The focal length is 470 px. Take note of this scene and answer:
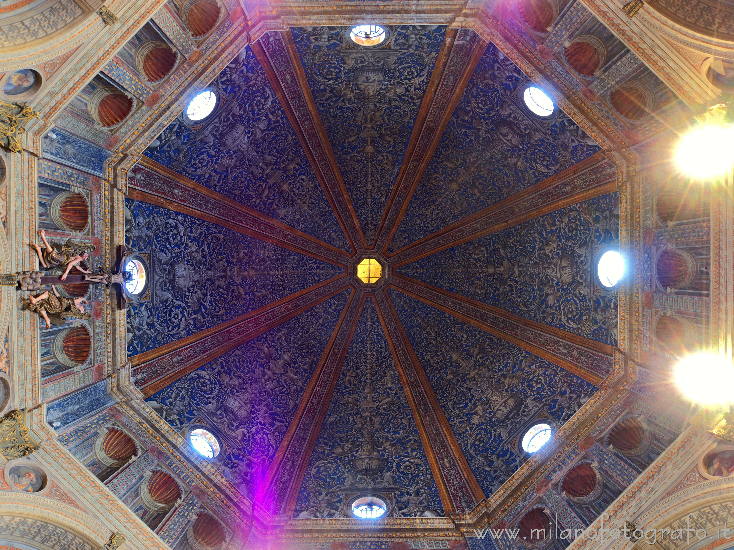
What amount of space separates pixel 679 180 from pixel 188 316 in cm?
1442

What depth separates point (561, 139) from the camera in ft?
44.8

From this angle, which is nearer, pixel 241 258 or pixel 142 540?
pixel 142 540

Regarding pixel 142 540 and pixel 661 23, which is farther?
pixel 142 540

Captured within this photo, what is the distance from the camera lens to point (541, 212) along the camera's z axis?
1564 centimetres

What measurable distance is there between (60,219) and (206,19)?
5889 mm

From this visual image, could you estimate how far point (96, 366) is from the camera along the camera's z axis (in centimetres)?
1199

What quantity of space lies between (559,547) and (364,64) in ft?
48.1

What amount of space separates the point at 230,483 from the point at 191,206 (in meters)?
8.73

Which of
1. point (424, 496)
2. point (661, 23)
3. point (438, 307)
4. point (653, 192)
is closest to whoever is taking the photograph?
point (661, 23)

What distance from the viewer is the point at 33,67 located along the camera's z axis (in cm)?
931

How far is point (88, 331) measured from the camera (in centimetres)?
1163

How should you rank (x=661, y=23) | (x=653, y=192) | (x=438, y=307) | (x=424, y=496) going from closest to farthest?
(x=661, y=23) → (x=653, y=192) → (x=424, y=496) → (x=438, y=307)

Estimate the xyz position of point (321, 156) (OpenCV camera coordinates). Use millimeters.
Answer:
(-1668, -4360, 17141)

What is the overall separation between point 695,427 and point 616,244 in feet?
16.1

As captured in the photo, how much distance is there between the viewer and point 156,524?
1221cm

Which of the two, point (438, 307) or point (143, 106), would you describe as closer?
point (143, 106)

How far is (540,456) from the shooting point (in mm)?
13539

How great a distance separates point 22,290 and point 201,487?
23.6ft

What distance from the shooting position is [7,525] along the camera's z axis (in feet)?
33.2

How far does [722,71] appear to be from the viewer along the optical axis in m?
9.45

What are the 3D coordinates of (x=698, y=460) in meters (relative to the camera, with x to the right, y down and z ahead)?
(7.50, 4.21, 10.59)

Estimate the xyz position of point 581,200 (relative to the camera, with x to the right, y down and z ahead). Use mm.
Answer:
(6475, -2252, 14133)
